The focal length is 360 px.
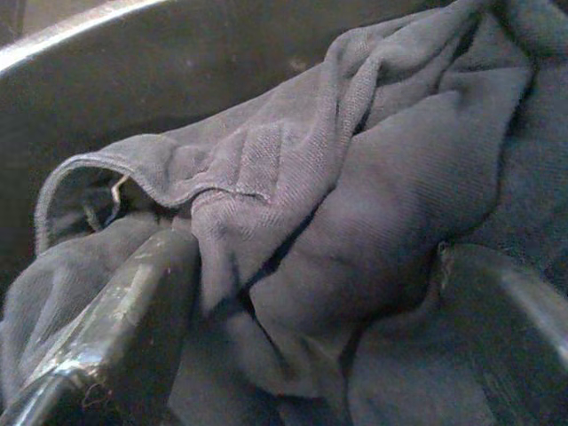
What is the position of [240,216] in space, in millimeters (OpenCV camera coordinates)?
(-12, 1, 92)

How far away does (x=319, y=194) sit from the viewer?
0.094 meters

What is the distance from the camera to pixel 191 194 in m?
0.103

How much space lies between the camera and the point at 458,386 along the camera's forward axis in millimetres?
93

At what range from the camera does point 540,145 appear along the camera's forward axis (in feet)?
0.280

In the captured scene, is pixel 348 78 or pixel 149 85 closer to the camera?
pixel 348 78

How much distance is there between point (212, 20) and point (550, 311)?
0.144m

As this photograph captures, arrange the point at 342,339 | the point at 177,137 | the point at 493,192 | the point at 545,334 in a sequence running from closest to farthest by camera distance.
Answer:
the point at 545,334, the point at 493,192, the point at 342,339, the point at 177,137

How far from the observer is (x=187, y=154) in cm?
11.5

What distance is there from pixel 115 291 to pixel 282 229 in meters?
0.042

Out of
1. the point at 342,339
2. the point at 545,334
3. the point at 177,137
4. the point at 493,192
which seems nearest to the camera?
the point at 545,334

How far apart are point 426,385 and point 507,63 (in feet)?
0.308

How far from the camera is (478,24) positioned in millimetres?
109

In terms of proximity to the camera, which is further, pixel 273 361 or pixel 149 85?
pixel 149 85

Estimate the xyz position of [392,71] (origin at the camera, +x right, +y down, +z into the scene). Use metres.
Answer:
(0.030, -0.040, 0.102)

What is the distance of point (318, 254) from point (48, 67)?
0.368 feet

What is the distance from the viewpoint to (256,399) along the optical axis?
10.9 centimetres

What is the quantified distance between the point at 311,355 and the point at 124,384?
62mm

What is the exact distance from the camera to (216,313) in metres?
0.103

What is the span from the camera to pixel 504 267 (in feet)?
0.247

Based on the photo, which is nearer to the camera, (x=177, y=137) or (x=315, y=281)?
(x=315, y=281)

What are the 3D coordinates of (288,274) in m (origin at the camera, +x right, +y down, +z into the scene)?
(0.001, 0.017, 0.100)

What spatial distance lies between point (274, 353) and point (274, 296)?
20 millimetres
